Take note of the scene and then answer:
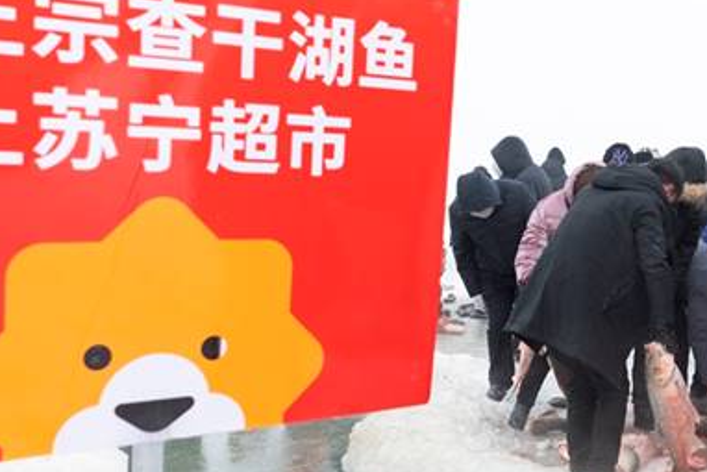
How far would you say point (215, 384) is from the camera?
1.79 meters

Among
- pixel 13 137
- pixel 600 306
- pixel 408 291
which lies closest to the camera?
pixel 13 137

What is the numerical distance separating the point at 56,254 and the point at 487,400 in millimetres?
6024

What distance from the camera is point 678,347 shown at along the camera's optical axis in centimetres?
665

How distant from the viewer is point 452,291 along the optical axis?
47.0 ft

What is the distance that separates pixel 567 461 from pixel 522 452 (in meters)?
0.42

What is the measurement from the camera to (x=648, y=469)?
5.44m

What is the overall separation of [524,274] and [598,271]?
5.39 ft

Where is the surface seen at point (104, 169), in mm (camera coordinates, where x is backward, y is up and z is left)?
(-1688, 106, 395)

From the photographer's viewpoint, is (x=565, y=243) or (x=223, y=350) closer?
(x=223, y=350)

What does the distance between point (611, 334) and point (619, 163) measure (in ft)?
3.74

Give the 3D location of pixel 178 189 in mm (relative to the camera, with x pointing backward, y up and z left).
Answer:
(-1754, 77, 291)

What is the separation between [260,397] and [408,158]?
1.79 ft

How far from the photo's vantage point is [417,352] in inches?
79.8

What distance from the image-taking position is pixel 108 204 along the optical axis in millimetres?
1699

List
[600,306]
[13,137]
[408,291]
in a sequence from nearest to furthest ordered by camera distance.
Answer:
[13,137]
[408,291]
[600,306]

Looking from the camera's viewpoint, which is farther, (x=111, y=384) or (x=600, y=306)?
(x=600, y=306)

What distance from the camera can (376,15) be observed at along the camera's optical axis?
1.91 m

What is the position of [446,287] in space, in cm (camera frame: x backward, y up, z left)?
(-1468, -76, -137)

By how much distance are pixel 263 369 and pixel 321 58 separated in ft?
1.88

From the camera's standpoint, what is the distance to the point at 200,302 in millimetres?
1775

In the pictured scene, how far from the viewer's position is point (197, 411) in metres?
1.77
